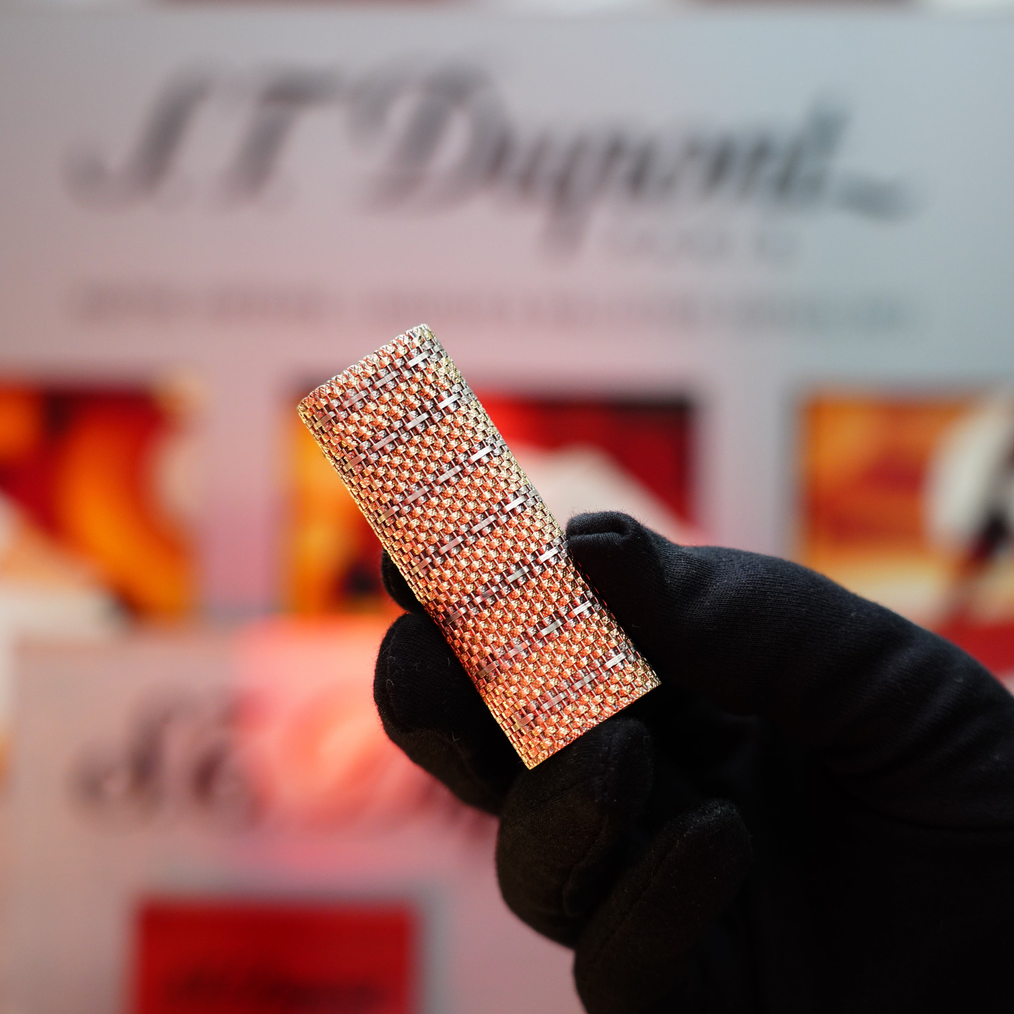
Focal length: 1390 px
What's the distance from my viewpoint to the gold rectangular lighter? [cm] -> 21.5 centimetres.
Estimate how far from the lens the spot at pixel (388, 695) is. [cm] -> 22.1 centimetres.
Can you tell how far the spot at pixel (392, 461) is from the camera? [cm] -> 21.4 centimetres.
